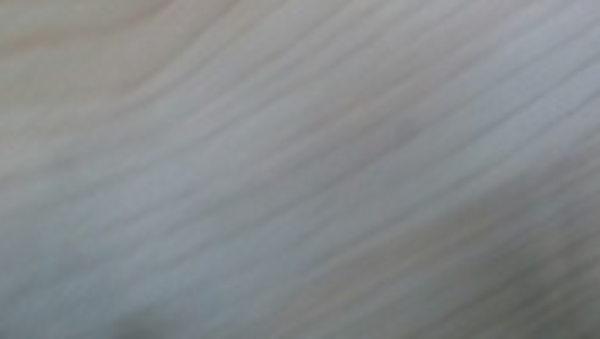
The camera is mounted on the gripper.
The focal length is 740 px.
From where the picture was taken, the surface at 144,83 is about 0.14 m away.
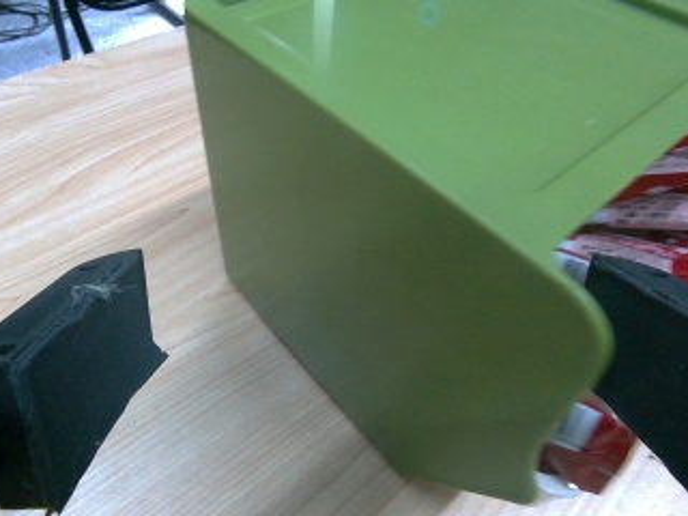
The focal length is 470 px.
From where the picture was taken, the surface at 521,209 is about 0.09 m away.
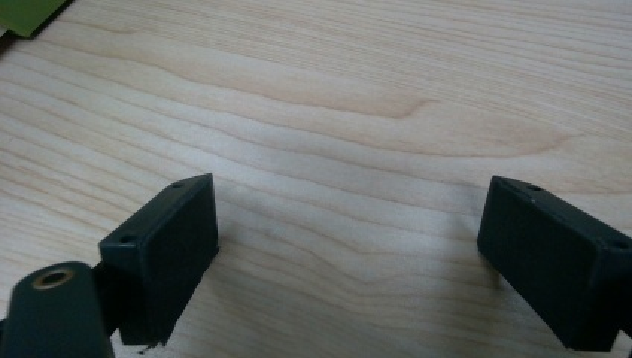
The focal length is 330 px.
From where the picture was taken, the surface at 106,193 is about 0.11 m away.
